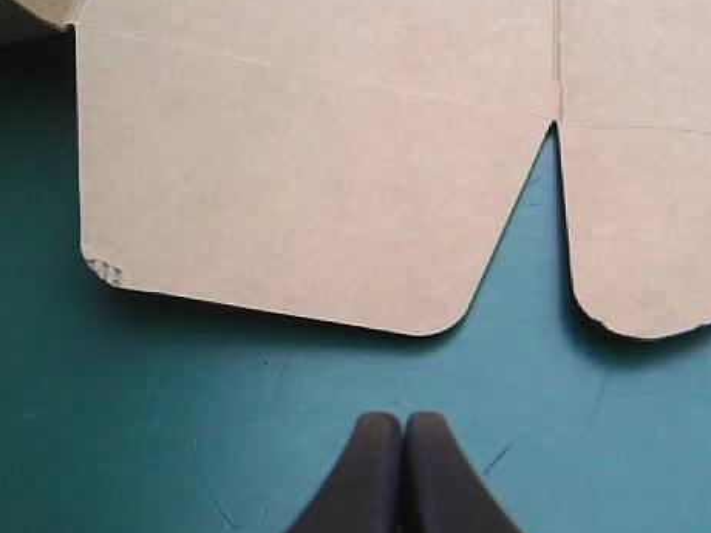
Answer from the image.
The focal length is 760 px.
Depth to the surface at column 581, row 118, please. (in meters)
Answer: From where the picture was taken, the surface at column 581, row 118 is about 0.288 meters away.
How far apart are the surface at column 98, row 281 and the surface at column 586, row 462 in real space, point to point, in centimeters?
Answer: The surface at column 586, row 462 lies at a distance from the surface at column 98, row 281 of about 17.1 centimeters.
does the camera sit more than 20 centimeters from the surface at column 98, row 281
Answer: yep
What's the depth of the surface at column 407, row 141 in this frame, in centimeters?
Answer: The surface at column 407, row 141 sits 28.3 centimeters from the camera.
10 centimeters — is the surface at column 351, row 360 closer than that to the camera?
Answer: nope
